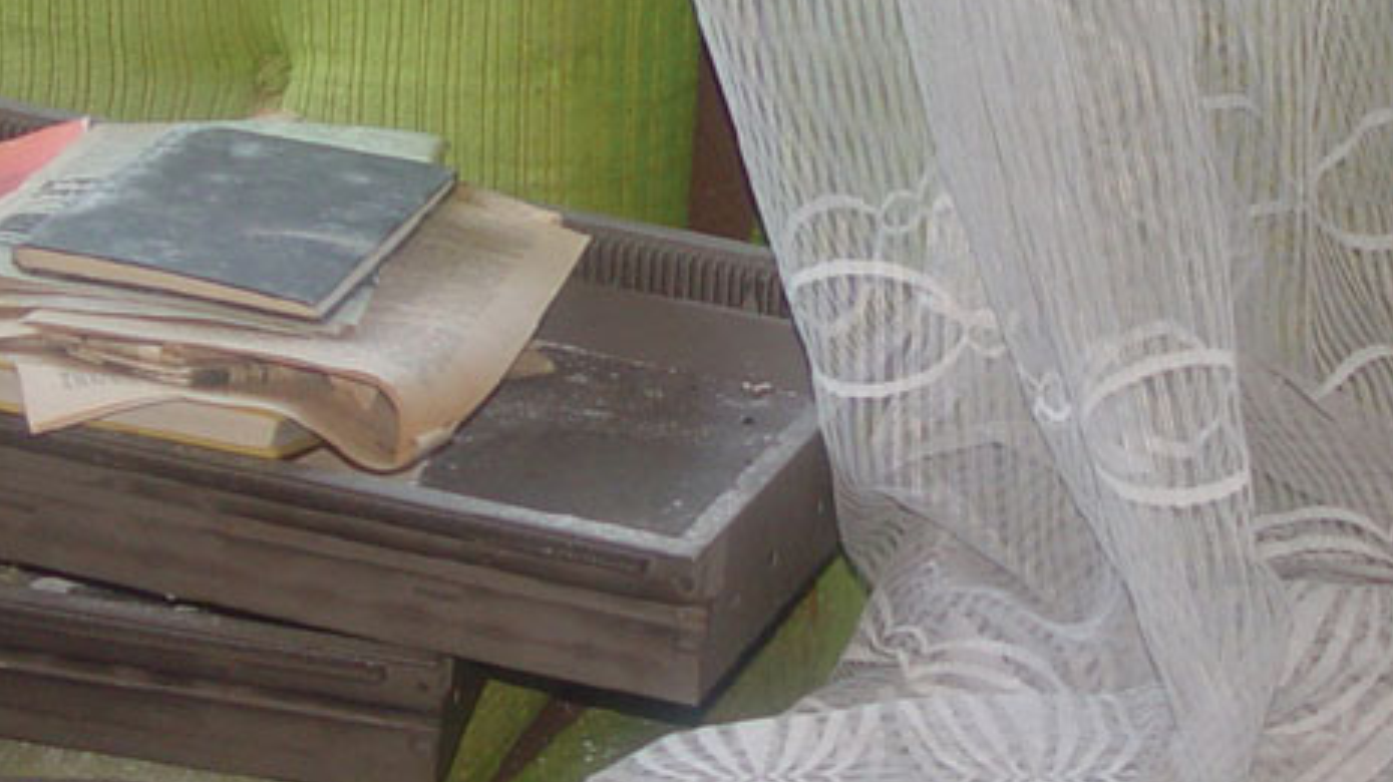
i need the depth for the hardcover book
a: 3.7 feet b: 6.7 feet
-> b
